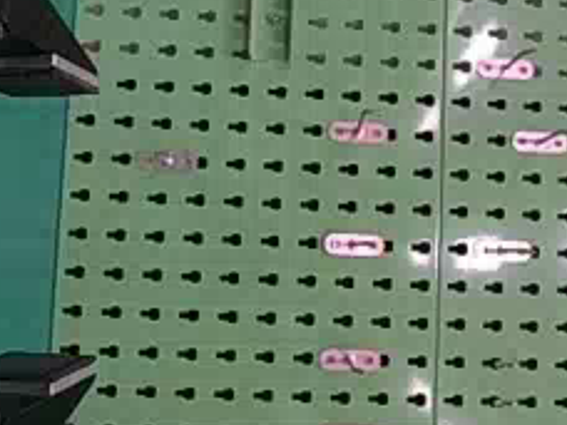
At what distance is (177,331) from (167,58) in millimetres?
387

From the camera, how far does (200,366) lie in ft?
2.46

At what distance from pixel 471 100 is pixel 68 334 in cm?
65.9

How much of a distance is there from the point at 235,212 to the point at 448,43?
39.7 centimetres

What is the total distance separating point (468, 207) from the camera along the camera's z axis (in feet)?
2.47

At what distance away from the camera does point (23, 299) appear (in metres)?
0.77

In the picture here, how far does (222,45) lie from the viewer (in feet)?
2.58

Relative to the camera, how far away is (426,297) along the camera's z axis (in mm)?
747

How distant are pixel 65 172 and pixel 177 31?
0.26 metres

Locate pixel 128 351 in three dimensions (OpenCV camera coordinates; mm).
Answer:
(-212, 193, 756)

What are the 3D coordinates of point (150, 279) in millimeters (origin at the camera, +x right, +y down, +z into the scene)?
(-187, 96, 780)

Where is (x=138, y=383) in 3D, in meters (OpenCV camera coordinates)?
(-0.198, 0.237, 0.752)

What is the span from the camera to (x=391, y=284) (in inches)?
29.55

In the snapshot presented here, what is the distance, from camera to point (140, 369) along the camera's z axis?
2.473 ft

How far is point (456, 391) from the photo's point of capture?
0.74 m

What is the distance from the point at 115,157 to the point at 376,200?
1.229ft

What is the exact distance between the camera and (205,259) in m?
0.76

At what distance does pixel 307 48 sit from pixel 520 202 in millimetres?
382
